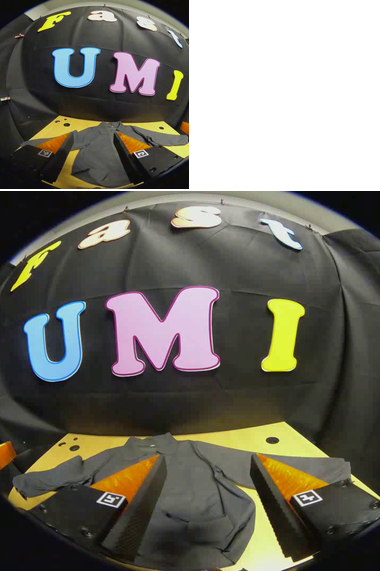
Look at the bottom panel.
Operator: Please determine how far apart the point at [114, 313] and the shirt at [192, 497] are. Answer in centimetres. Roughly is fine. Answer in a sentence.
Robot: From the point at [114, 313] to the shirt at [192, 497] it is 65 centimetres.
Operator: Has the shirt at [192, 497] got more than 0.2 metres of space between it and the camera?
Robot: Yes.
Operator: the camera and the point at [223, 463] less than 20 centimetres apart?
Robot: No.
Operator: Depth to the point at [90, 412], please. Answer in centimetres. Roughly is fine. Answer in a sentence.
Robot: The distance between the lens and the point at [90, 412] is 61 centimetres.
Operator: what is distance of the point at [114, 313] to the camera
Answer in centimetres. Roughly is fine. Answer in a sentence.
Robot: The depth of the point at [114, 313] is 47 centimetres.
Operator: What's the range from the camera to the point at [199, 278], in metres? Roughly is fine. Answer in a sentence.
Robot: Along the camera's viewing axis, the point at [199, 278] is 0.46 metres out.
